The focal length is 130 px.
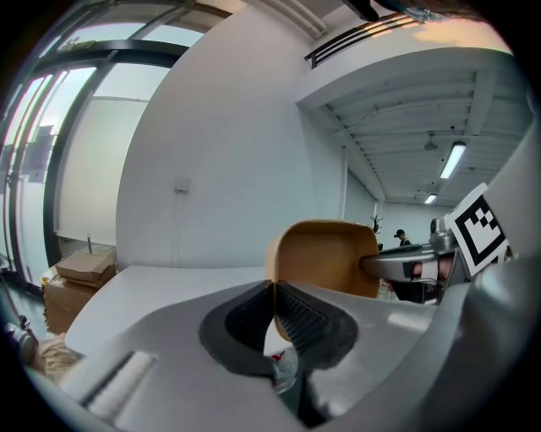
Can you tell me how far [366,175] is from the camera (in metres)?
2.40

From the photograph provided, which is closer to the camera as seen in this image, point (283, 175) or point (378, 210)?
point (283, 175)

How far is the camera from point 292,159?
3.631 ft

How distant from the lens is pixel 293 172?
3.723 feet

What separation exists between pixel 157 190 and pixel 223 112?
0.67 meters

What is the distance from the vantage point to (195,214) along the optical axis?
0.70 meters

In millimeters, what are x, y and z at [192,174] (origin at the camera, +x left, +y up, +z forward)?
(477, 261, 665)

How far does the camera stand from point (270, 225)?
1037mm

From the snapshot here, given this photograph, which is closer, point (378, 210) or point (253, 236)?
point (253, 236)

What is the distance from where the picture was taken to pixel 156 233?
1.874ft

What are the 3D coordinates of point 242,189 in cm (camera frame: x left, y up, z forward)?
(21.0, 19.8, 86.3)

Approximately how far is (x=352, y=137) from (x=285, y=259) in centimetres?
244.2

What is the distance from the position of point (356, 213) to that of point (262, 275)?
278.1 cm

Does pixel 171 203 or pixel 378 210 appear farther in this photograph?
pixel 378 210

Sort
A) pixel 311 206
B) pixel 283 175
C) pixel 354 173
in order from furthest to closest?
pixel 354 173, pixel 311 206, pixel 283 175

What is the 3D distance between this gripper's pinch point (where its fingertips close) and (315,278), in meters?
0.07

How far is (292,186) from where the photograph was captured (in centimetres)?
114.5

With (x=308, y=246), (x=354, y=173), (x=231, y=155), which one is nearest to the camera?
(x=308, y=246)

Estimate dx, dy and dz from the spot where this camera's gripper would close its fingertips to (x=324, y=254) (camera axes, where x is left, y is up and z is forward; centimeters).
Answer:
(-6.2, 0.4, 5.0)

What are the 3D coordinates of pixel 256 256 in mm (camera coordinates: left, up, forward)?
(124, -308, 984)

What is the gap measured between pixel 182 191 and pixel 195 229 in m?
0.24

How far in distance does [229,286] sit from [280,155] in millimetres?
1029

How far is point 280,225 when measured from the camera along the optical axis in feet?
3.60

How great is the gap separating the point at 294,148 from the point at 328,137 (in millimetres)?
766

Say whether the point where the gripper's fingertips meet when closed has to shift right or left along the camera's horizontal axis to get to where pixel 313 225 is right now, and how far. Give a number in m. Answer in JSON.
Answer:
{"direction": "right", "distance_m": 0.039}

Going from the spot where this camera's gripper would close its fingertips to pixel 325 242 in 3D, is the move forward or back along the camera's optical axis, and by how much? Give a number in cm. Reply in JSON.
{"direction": "forward", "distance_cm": 5.1}

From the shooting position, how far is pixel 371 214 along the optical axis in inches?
142.31
